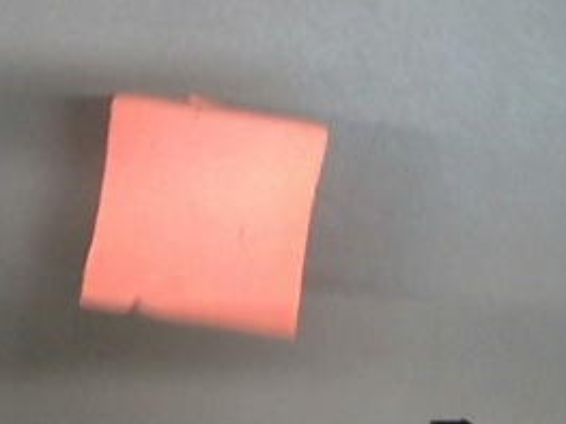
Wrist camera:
<question>How far is pixel (239, 80) from where the picture was taken in millimetres? Number only.</question>
<answer>280</answer>
<question>What is the depth value of pixel (214, 360) in millimetres? Number only.</question>
<answer>291</answer>
<question>What's the distance between pixel (485, 20) and pixel (435, 117) in millimetres? Number only.</question>
<answer>37</answer>
<question>How far is pixel (65, 26) from where the picture was taken in millimetres? Number only.</question>
<answer>274</answer>
<question>How long would a straight line from pixel (65, 26) to pixel (151, 289) be in millimetres? Number only.</question>
<answer>95</answer>
<question>In this image, is pixel (485, 20) over 500 millimetres away from the camera? Reply YES or NO.</question>
<answer>NO</answer>
<question>How far off is pixel (435, 117) from whoever took this picture in millimetres? Number only.</question>
<answer>284</answer>
